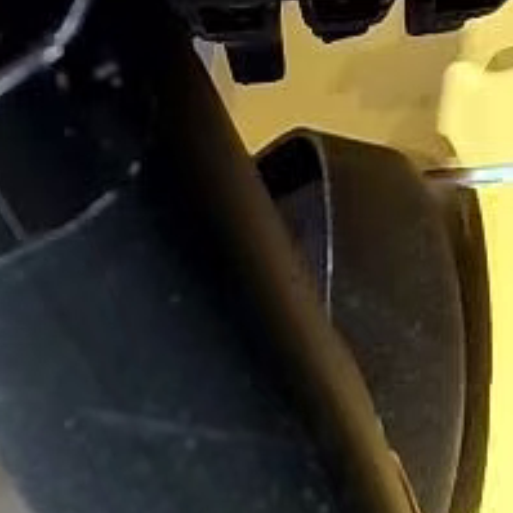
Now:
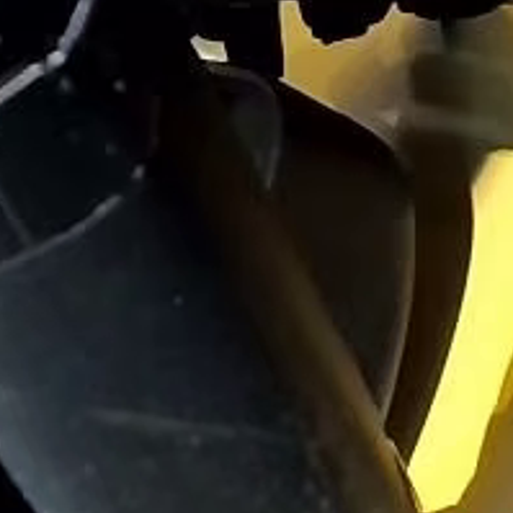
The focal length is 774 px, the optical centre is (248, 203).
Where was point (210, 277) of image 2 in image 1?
on the gripper
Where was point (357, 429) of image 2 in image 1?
on the gripper
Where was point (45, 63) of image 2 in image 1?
on the gripper
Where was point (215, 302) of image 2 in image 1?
on the gripper
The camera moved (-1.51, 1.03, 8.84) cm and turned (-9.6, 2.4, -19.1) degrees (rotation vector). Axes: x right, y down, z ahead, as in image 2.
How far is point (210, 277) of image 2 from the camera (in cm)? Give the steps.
Match in image 1: it moves with the camera, so can't triangulate
Estimated depth ≈ 6.2 cm
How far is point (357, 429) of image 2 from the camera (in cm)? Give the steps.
Match in image 1: it moves with the camera, so can't triangulate
Estimated depth ≈ 7.3 cm
